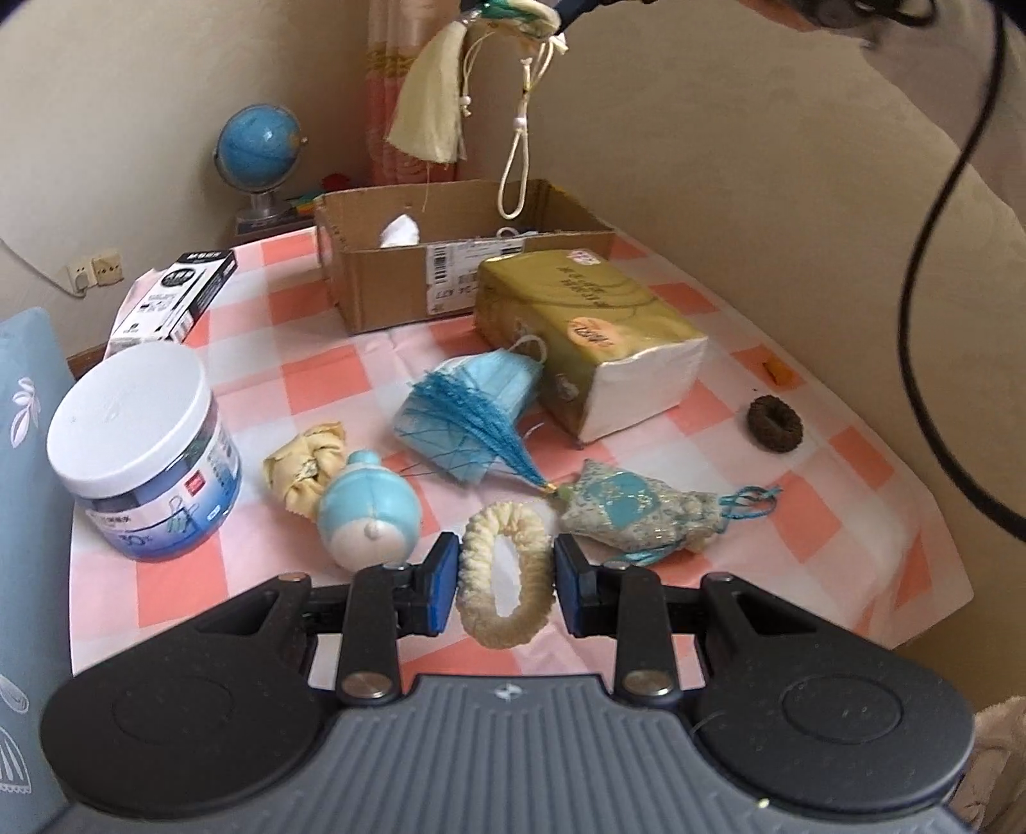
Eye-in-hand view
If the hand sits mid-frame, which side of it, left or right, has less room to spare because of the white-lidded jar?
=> left
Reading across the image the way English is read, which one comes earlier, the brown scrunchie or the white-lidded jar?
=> the white-lidded jar
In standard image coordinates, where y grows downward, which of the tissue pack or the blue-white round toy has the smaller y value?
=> the tissue pack
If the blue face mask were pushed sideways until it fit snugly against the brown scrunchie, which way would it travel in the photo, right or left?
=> right
